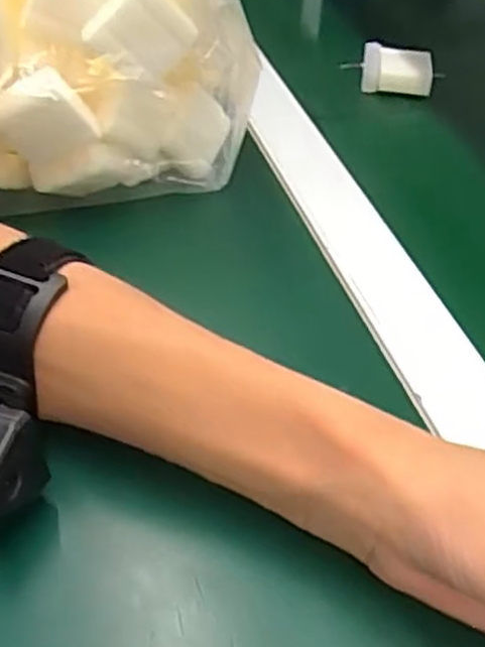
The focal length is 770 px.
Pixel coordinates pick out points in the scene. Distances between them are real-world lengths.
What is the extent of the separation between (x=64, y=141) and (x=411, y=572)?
266 millimetres

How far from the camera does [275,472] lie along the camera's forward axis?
256mm

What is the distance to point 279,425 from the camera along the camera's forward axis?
0.838ft

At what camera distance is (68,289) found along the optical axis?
29.5cm

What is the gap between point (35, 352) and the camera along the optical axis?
0.937 ft

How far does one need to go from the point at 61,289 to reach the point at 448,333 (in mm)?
367

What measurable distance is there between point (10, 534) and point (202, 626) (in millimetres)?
82

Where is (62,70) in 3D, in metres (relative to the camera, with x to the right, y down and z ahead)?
(-0.083, -0.118, 0.378)

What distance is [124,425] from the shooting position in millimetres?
291

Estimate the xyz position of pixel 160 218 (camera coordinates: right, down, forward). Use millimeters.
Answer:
(-49, -65, 495)

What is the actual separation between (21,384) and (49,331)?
0.99 inches

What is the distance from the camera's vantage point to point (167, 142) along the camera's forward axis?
42.2 cm

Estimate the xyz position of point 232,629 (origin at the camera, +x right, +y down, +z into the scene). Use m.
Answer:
(-0.003, 0.104, 0.260)

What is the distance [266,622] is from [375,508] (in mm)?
61

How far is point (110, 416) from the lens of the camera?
11.46 inches

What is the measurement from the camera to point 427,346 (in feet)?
1.957

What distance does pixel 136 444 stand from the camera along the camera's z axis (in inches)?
11.73
